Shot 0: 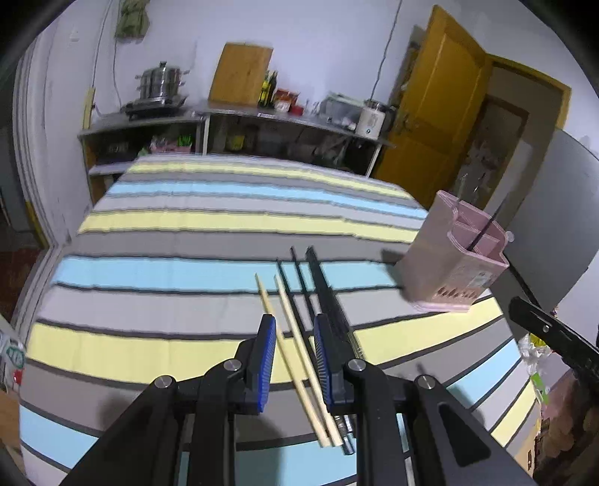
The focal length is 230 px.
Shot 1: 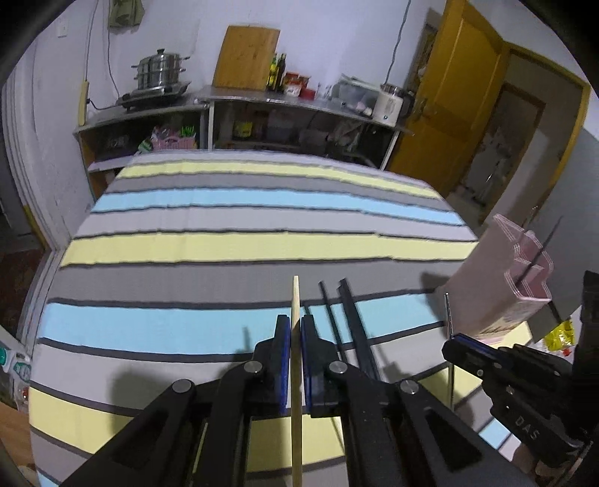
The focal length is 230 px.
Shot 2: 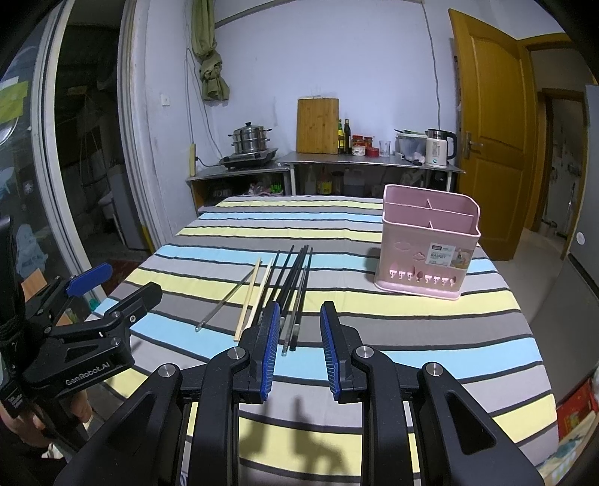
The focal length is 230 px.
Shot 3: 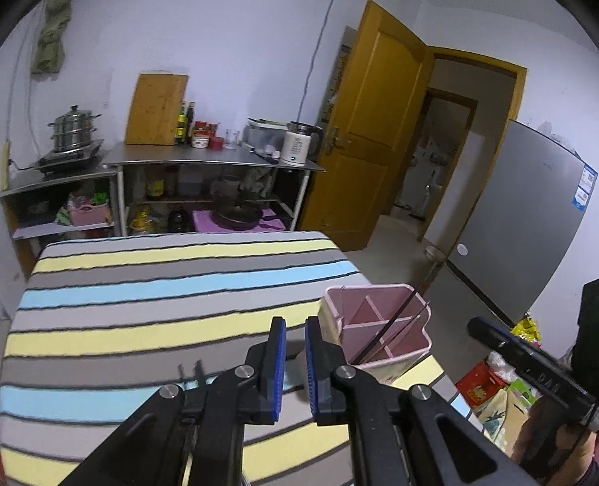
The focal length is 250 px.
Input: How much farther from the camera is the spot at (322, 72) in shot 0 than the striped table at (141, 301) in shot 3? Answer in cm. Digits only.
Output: 83.7
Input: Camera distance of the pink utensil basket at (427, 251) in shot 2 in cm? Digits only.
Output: 28.0
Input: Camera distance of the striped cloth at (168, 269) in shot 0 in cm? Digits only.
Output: 23.8
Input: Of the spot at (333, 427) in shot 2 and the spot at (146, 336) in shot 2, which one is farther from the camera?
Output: spot at (146, 336) in shot 2
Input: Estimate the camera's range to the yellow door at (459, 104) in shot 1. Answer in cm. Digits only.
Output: 101.0
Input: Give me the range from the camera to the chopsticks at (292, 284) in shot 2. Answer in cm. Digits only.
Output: 36.3
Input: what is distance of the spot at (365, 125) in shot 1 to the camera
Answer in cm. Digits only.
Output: 138.8
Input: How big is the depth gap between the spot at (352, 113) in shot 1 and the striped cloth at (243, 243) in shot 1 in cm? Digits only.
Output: 75.9
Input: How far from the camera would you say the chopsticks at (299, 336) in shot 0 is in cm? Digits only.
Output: 22.2
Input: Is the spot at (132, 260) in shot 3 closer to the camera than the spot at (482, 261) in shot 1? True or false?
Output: False
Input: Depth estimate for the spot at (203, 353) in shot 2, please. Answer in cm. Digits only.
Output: 25.2
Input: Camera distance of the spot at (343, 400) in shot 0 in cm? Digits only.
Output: 6.5
